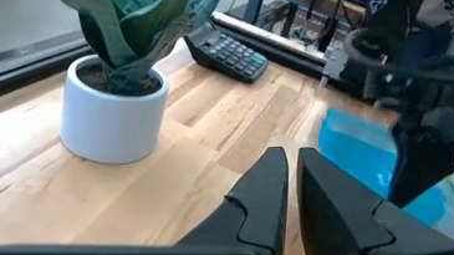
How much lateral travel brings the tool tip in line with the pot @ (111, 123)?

left 15.1 cm

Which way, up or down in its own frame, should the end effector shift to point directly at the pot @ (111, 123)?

down

